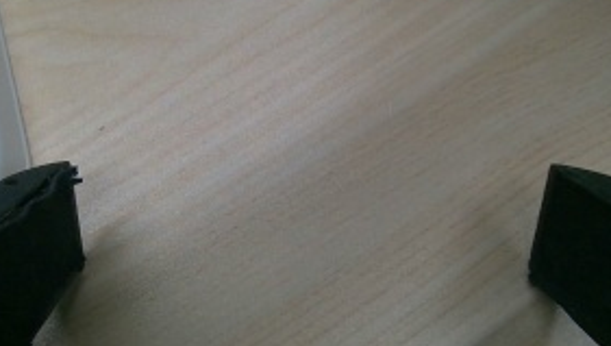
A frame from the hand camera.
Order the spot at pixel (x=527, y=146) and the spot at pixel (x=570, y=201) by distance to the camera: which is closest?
The spot at pixel (x=570, y=201)
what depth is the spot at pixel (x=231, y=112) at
0.113 m
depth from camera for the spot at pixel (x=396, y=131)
0.114 m
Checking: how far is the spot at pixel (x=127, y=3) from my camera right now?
0.125 m
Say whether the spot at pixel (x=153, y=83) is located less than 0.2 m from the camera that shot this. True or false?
True
